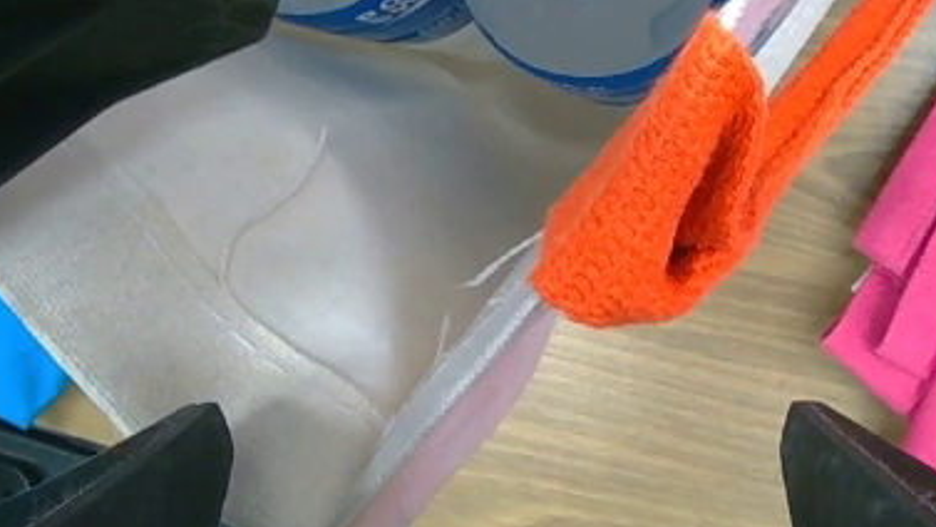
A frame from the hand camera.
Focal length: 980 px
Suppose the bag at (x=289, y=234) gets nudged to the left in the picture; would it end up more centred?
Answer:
no
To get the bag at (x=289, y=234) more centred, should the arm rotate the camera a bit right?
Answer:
no
